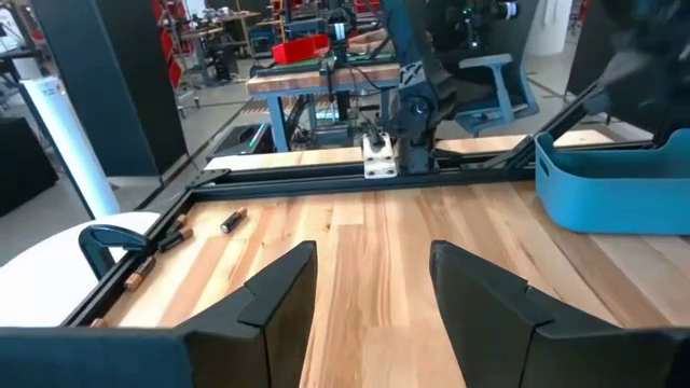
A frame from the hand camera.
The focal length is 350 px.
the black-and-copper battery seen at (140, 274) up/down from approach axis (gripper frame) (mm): 170 down
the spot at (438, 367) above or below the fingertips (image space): below
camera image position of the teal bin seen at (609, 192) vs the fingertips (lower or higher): higher
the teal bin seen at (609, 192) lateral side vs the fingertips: right
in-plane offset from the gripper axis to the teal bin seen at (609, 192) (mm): 263 to the right, then 63 down
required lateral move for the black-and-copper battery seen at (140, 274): left
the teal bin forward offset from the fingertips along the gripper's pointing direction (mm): 246
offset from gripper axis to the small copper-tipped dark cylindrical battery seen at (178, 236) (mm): 240 to the left, then 155 down
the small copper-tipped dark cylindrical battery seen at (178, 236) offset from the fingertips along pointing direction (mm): 326
